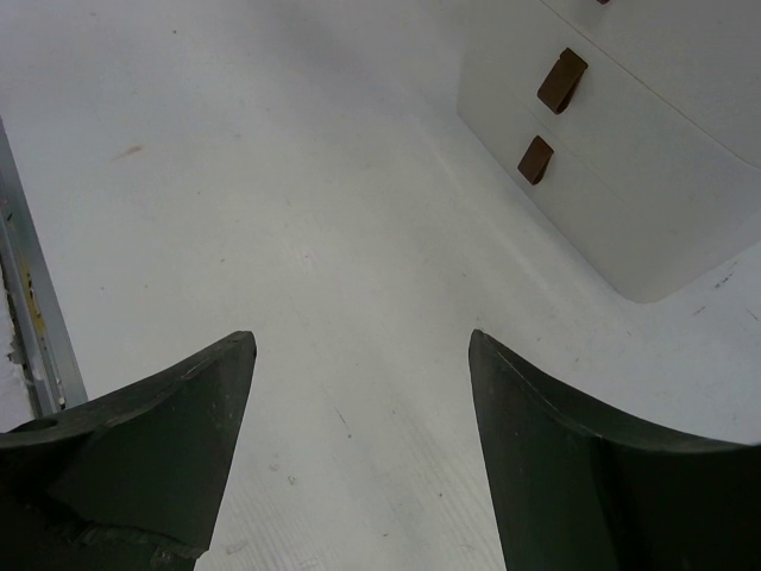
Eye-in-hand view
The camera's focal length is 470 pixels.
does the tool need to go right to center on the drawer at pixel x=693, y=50 yes
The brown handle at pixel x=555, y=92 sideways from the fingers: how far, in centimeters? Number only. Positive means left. -12.0
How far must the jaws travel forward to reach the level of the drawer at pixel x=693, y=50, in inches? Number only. 6.1
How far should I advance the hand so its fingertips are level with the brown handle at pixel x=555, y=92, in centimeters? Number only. 21.4
